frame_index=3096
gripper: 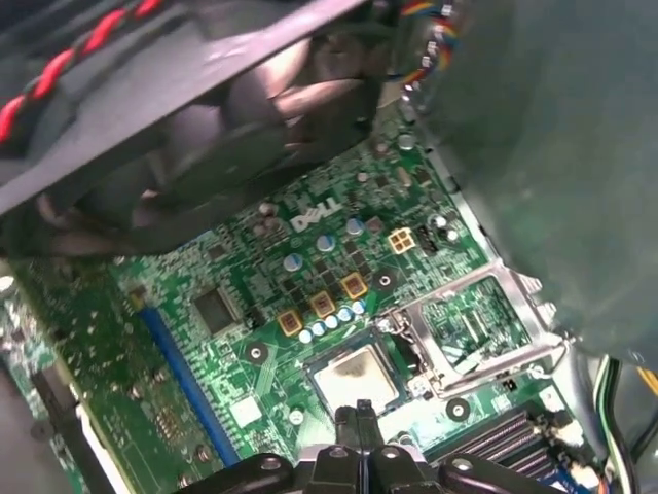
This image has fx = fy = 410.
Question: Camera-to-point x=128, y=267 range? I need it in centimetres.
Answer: 20.9 cm

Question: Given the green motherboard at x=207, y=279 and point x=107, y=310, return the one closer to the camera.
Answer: point x=107, y=310

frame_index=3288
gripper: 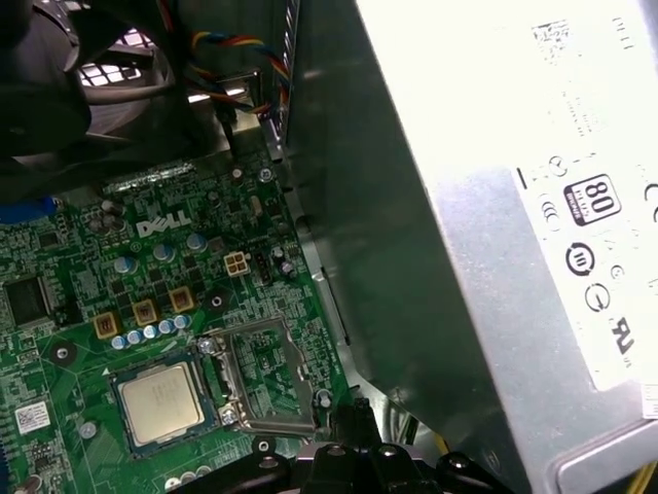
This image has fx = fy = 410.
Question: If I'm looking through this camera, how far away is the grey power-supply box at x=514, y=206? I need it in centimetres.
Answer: 8.0 cm

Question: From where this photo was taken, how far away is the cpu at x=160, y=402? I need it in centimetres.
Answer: 19.1 cm

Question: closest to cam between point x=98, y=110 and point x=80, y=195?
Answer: point x=98, y=110

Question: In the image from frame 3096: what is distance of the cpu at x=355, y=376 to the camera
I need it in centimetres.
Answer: 20.1 cm

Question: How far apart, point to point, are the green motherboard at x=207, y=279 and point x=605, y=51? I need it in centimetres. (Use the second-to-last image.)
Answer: 18.2 cm

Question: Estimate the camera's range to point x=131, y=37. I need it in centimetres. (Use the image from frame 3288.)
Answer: 13.8 cm

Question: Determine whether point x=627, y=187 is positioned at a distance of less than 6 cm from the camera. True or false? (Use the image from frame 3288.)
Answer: false

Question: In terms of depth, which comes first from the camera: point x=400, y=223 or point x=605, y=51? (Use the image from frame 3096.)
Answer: point x=605, y=51

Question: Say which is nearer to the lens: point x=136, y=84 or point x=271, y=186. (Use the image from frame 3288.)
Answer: point x=136, y=84

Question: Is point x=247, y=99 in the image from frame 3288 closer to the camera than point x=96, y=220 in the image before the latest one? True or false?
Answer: false

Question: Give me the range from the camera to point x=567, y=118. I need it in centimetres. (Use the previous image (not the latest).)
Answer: 10.8 cm

